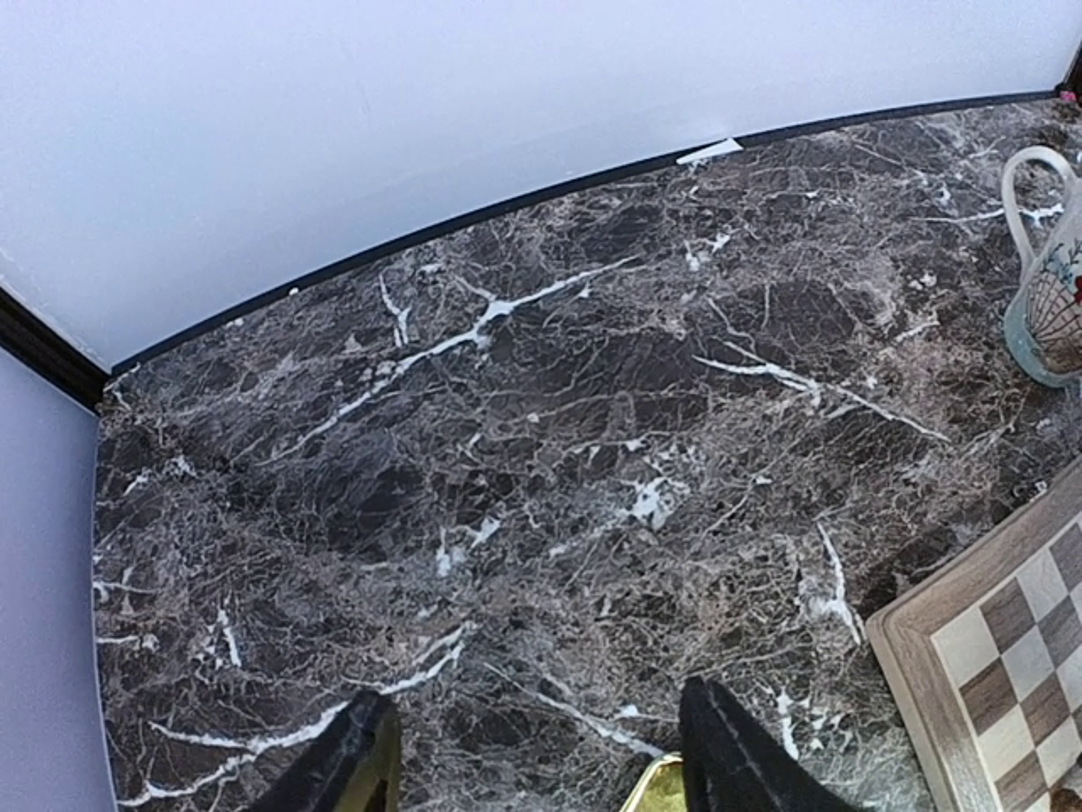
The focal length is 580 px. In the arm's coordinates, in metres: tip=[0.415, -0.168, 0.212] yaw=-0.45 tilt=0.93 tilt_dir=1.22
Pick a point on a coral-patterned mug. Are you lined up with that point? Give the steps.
Coral-patterned mug: pixel (1027, 317)
Where the gripper would land, going straight down: (591, 706)
Offset right in the image ≈ 0.305 m
Offset up in the image ≈ 0.186 m
Image right, in the arm's axes = (cos(yaw), sin(yaw)) = (cos(-0.45), sin(-0.45)) = (0.900, -0.435)
Image up, in the arm's axes = (-sin(yaw), cos(yaw)) = (0.435, 0.900)
Move = offset right × image right + offset up × image up = 0.305 × (0.900, -0.435) + 0.186 × (0.435, 0.900) = (0.355, 0.035) m
Target = tip + move = (0.415, -0.168) + (0.355, 0.035) = (0.770, -0.133) m
Length of the move = √(0.355² + 0.035²) = 0.357 m
Lined up (within 0.02 m)? 0.357 ≥ 0.02, so no
